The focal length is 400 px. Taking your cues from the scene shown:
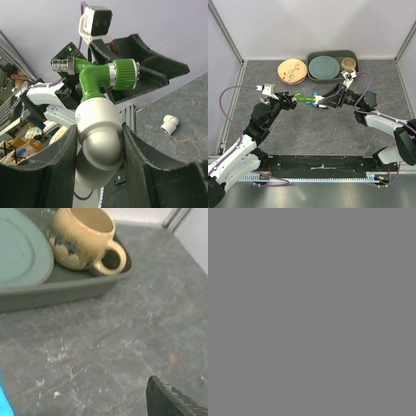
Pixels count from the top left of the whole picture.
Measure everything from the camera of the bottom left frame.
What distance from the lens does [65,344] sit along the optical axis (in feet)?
1.758

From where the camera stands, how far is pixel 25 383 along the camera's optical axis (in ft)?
1.507

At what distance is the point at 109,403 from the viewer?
50.4cm

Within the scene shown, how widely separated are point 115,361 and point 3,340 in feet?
0.540

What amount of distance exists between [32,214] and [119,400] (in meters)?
0.371

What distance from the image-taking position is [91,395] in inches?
19.57

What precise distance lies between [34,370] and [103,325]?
158 mm

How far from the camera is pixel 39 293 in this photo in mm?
510

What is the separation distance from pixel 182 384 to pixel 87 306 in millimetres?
185

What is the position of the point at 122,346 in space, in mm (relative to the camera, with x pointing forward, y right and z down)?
(591, 26, 52)

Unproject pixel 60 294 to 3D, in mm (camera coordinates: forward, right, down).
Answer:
(544, -61, -24)

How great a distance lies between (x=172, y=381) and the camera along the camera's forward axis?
594 millimetres

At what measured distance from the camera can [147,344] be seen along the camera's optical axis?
62.5cm

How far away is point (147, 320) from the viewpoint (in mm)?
666

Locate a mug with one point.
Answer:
(81, 232)
